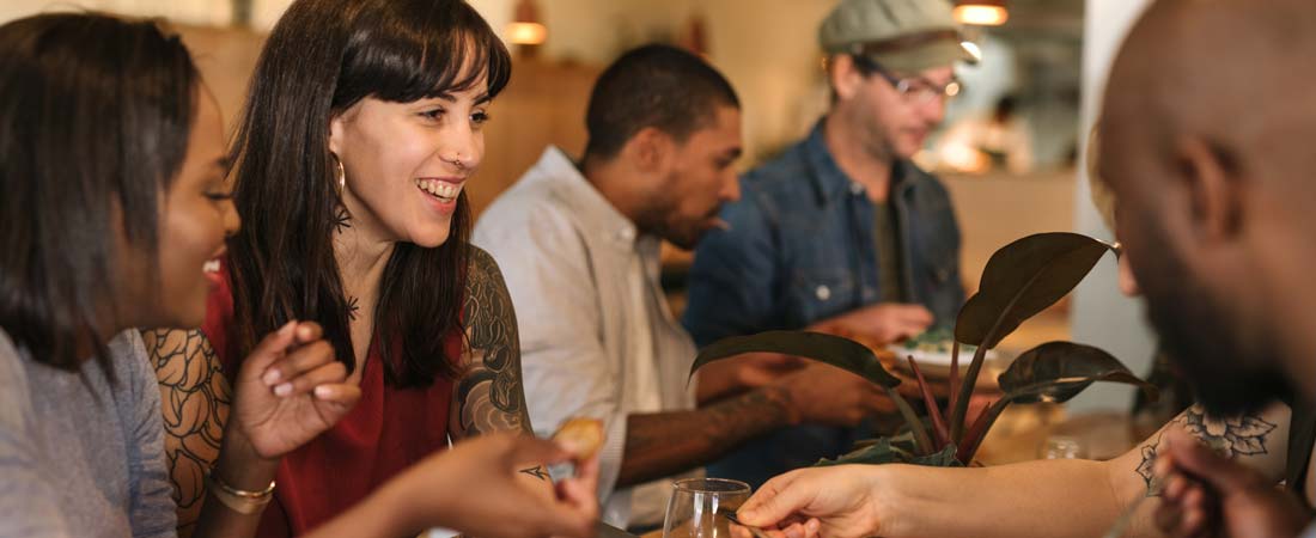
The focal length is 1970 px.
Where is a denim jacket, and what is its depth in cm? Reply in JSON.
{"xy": [816, 263], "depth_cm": 276.1}
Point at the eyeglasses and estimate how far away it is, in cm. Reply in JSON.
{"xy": [911, 83], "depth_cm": 281.7}
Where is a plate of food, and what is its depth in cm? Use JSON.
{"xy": [936, 353], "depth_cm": 244.8}
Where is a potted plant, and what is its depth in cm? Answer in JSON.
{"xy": [979, 331], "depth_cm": 188.1}
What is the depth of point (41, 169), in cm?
151.6
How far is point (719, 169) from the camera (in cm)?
261.1
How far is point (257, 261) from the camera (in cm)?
188.3
